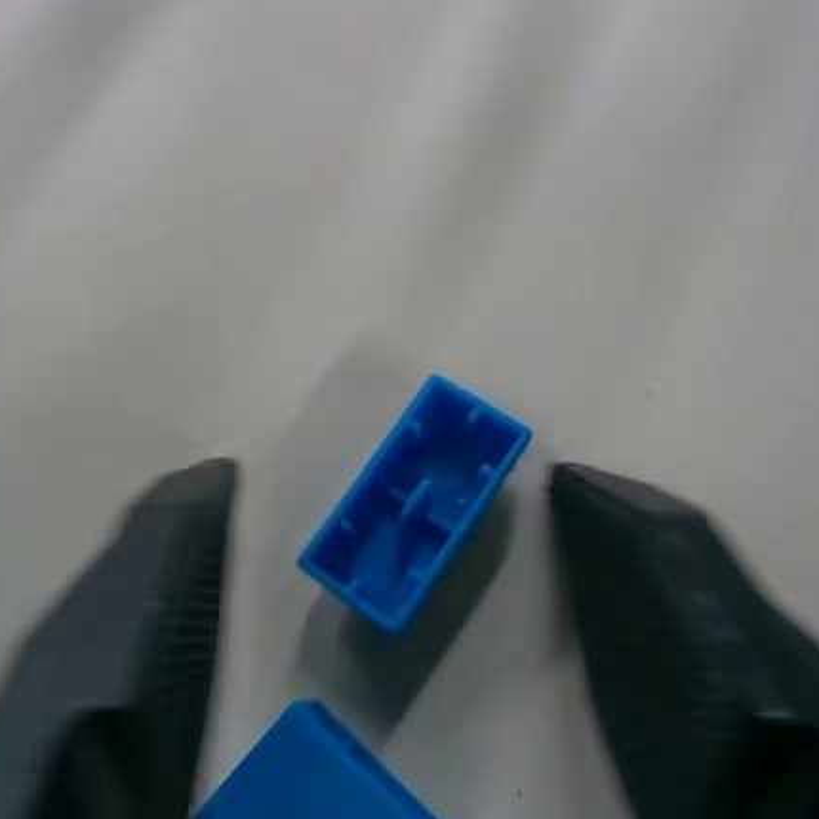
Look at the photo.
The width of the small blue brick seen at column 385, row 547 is 1.6 cm.
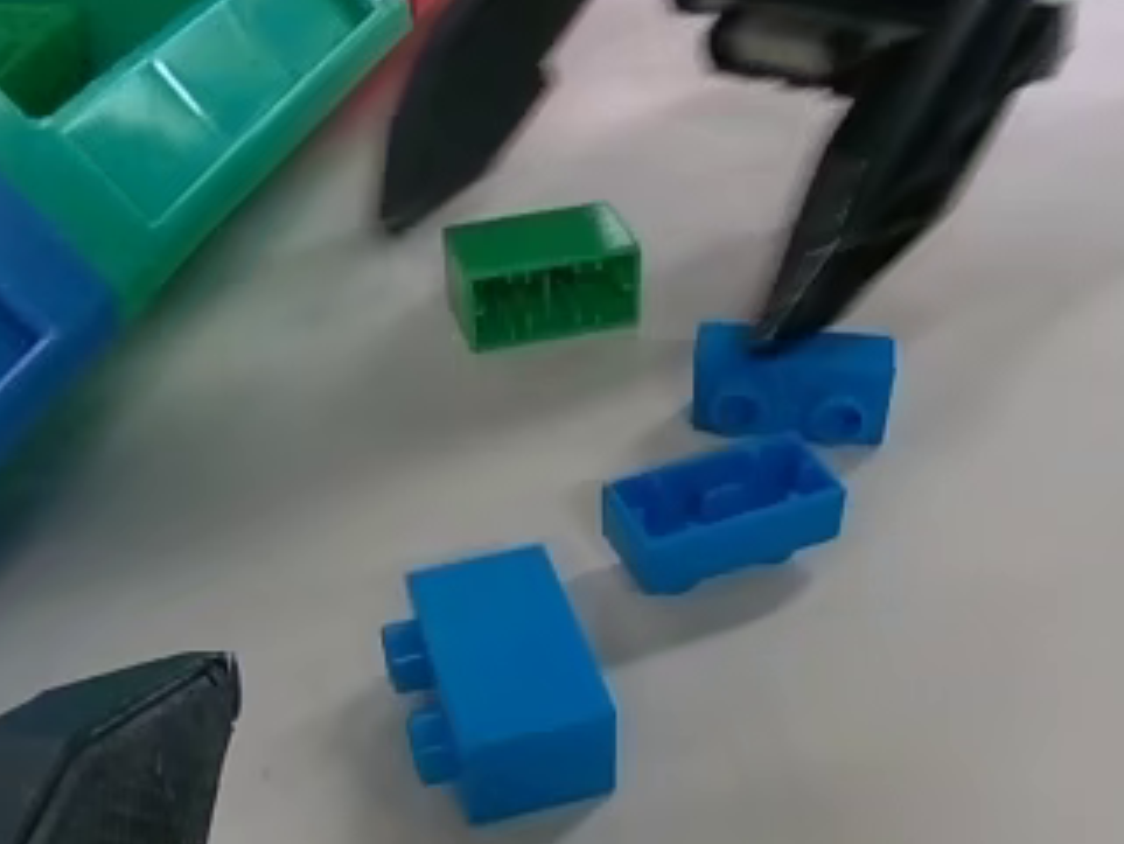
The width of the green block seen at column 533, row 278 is 2.2 cm.
